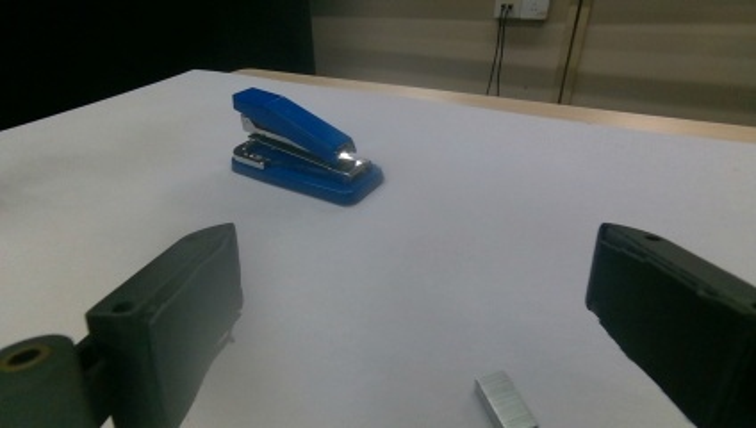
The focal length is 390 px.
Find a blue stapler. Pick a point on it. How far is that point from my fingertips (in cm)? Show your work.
Where the fingertips would meet: pixel (407, 243), depth ≈ 11.2 cm
Blue stapler: pixel (298, 156), depth ≈ 29.8 cm
Forward = object depth − fingertip depth = 29.8 − 11.2 = 18.6 cm
Right of the fingertips ≈ -6.9 cm
Down from the fingertips ≈ -5.3 cm
Total distance = √(forward² + right² + down²) = √(18.6² + (-6.9)² + (-5.3)²) = 20.5 cm
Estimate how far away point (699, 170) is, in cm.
28.6
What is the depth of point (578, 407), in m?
0.15
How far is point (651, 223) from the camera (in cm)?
24.0
